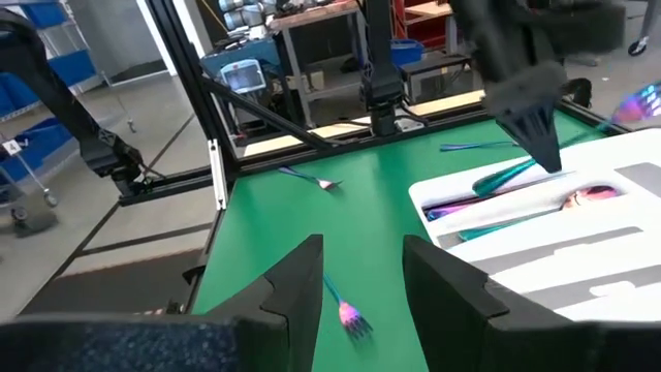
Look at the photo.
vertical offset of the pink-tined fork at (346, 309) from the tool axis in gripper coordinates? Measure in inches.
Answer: down 8.6
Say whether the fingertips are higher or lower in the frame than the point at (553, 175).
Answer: lower
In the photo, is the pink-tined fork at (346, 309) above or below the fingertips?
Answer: below
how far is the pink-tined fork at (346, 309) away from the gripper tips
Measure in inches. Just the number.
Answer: 12.3
